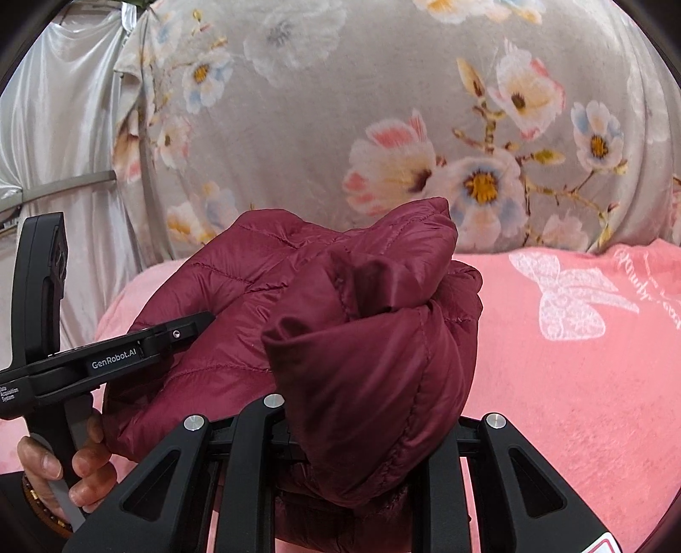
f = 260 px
Could you check which is nearer to the camera, the spot at column 294, row 211 or the spot at column 322, row 125? -> spot at column 322, row 125
I'd like to know the distance between the spot at column 143, row 334 and the jacket at column 375, row 340. (Unit: cm) Number only. -> 12.6
Could you check which is nearer to the camera, the spot at column 258, row 223 or the jacket at column 375, row 340? -> jacket at column 375, row 340
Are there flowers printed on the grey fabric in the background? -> Yes, the grey fabric has large flowers printed on it.
For this image, determine the depth of the spot at column 462, row 212. (Unit: cm) Number only. -> 45.7
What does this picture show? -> A bunched-up maroon quilted garment is being held above a pink fabric surface, with patterned fabric behind it.
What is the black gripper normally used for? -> It is normally used for grasping and holding objects.
